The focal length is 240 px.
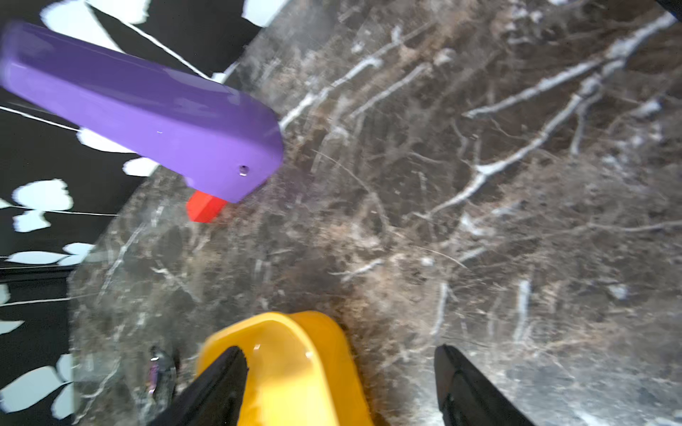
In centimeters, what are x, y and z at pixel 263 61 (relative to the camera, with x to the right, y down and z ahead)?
(-10.3, -20.4, 33.3)

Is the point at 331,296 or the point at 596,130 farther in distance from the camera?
the point at 331,296

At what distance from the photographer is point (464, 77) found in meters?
0.202

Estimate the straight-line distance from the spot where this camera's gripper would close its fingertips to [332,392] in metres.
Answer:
0.102

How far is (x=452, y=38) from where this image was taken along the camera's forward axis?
210 millimetres

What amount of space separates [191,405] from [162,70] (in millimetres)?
266

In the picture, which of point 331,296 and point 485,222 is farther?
point 331,296

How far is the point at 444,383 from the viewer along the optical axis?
0.280 ft

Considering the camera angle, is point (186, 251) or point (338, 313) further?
point (186, 251)

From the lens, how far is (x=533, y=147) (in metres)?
0.174

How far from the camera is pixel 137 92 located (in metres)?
0.196

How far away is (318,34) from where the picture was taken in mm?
288

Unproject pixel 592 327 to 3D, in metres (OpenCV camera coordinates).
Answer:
(0.162, 0.064, 0.151)

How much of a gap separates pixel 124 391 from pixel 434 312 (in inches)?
23.78

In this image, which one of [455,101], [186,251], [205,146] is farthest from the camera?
[186,251]

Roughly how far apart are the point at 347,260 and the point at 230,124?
0.179m

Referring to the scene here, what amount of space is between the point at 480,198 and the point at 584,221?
61 mm

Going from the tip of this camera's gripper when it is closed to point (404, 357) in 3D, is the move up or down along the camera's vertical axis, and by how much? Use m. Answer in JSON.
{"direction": "down", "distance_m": 0.061}

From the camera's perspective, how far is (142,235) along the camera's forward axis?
0.473m

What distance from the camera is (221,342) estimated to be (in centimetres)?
23.8

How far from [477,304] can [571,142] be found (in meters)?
0.124

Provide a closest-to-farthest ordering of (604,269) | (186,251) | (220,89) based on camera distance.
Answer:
(604,269) < (220,89) < (186,251)

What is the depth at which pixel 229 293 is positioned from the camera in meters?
0.329

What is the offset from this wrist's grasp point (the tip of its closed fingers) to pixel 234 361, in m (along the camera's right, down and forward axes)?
(-0.037, -0.004, -0.011)

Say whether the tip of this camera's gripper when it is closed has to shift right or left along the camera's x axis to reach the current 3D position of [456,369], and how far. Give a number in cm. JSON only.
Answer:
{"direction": "right", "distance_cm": 3.8}

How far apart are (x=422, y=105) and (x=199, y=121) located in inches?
8.19

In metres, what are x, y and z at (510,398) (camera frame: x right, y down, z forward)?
(0.122, 0.119, 0.169)
